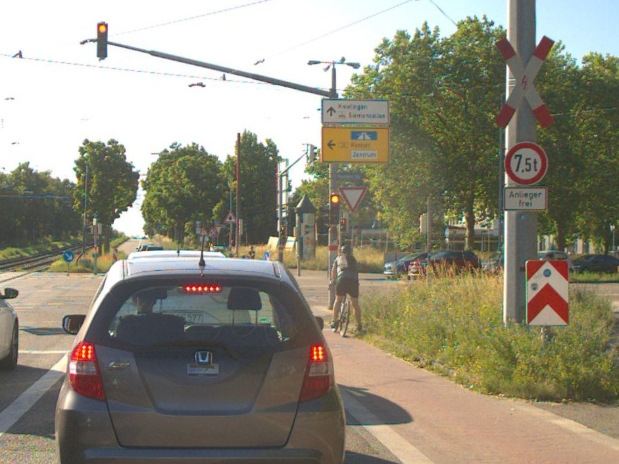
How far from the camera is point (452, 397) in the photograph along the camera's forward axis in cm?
1206

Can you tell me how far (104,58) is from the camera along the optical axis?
26.5m

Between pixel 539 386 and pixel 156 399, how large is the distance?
7.75 meters

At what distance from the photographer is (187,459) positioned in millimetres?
5634

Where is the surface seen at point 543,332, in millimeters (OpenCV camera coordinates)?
(3492, 1445, 16258)

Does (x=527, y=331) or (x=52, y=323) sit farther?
(x=52, y=323)

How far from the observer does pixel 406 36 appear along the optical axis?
8085 centimetres

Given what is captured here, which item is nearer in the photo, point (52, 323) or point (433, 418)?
point (433, 418)

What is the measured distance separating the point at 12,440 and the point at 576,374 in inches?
271

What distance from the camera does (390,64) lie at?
7894 centimetres

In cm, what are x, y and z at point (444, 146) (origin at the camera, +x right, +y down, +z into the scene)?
(963, -581, 7755)

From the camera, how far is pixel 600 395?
12305mm

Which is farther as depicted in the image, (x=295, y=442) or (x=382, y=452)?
(x=382, y=452)

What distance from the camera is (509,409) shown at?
37.2 ft

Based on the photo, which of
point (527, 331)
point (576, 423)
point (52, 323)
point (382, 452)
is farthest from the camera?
point (52, 323)

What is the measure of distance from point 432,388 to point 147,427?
769cm

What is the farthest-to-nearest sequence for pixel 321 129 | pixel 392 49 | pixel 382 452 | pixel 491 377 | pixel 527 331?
1. pixel 392 49
2. pixel 321 129
3. pixel 527 331
4. pixel 491 377
5. pixel 382 452

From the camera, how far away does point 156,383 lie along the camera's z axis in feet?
18.5

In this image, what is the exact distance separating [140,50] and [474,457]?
2048 centimetres

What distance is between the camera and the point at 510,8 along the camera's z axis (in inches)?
606

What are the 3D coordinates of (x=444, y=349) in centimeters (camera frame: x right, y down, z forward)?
(191, 159, 1530)

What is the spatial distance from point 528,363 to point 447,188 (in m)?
63.3

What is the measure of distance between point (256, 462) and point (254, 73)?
2412cm
